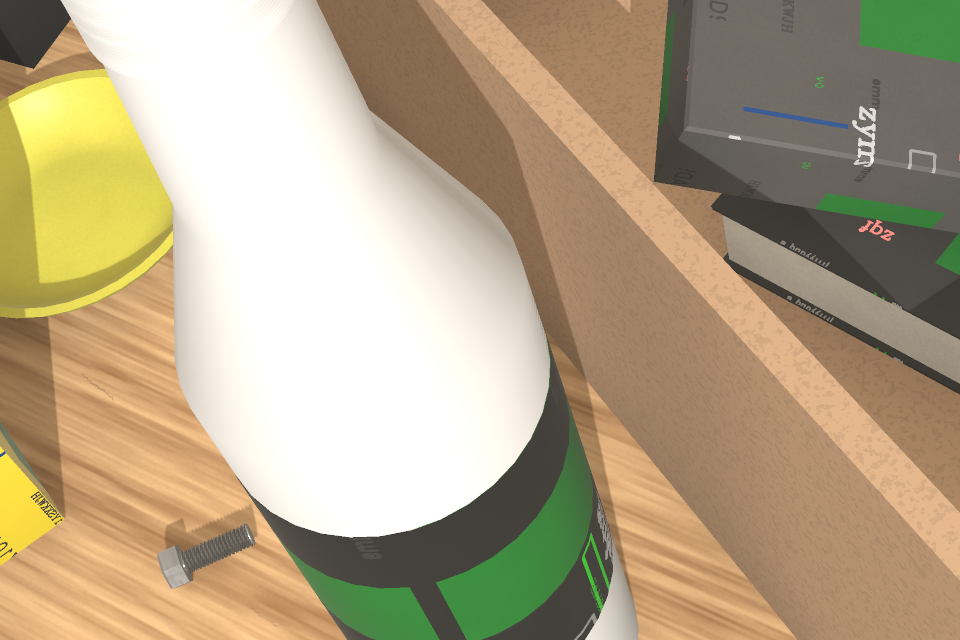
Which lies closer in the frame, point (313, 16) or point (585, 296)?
point (313, 16)

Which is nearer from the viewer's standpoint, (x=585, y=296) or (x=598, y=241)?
(x=598, y=241)

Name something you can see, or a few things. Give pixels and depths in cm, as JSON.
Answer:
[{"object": "bowl", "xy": [74, 197], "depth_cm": 50.0}]

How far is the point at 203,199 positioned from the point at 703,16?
0.17m

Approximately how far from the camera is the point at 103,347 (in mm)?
474

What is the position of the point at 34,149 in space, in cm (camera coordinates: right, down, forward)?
(-13.0, -5.0, 51.1)

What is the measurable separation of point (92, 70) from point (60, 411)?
10.6cm

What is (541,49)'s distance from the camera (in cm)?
49.6

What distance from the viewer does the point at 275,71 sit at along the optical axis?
0.740 ft

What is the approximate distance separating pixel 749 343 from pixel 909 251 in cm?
12.7

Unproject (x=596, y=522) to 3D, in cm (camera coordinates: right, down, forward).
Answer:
(2.3, 4.0, 34.4)

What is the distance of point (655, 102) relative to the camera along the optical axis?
476mm

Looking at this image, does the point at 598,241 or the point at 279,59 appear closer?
the point at 279,59

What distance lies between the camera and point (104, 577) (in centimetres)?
43.4

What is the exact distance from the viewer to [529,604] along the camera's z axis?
32.8 cm

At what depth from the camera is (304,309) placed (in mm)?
255

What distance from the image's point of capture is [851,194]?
388 millimetres

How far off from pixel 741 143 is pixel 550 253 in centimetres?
4.9
